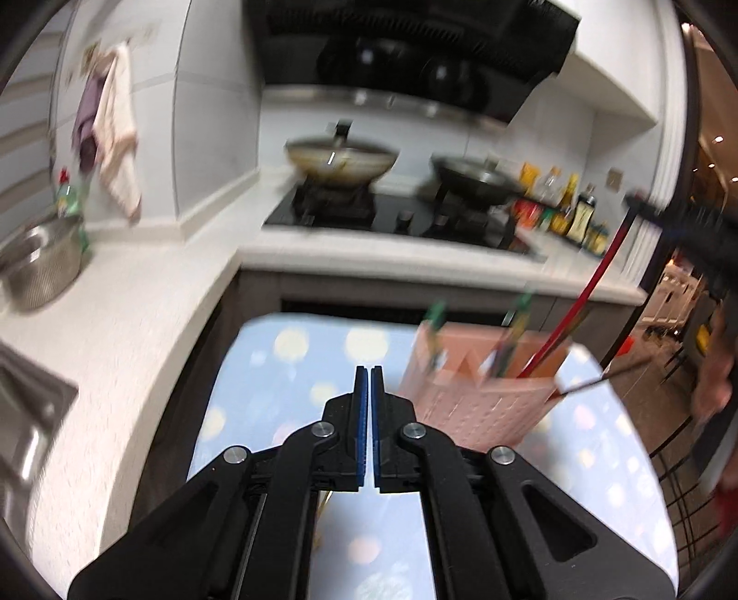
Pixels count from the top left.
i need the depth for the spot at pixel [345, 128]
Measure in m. 0.647 m
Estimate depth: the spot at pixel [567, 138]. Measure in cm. 89.1 cm
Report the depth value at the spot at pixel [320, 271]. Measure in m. 0.552 m
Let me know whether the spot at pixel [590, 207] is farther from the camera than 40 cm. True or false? true
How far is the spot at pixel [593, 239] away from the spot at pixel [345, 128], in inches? 39.9 in
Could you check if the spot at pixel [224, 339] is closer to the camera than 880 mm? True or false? true
